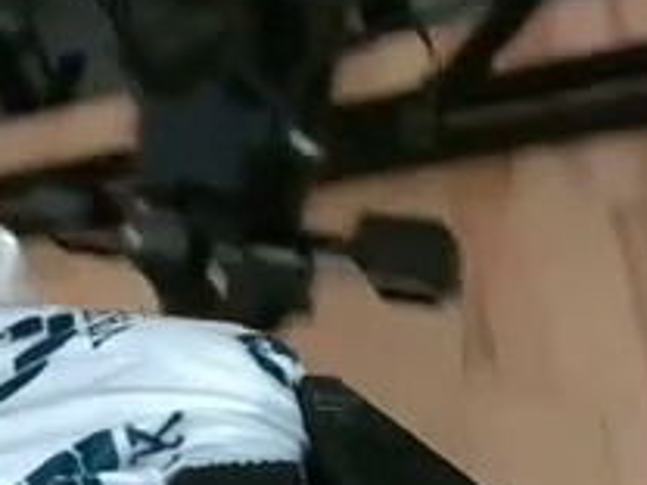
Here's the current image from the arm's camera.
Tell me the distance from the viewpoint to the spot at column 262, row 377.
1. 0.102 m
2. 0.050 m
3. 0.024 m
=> 1.
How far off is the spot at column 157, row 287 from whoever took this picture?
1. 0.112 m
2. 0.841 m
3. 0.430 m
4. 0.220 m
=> 3.
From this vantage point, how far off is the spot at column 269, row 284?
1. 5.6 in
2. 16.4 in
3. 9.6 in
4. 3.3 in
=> 2.
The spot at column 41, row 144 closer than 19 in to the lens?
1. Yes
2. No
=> 2.
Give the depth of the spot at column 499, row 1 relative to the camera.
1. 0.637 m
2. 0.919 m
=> 1.
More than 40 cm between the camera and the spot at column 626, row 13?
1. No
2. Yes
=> 2.
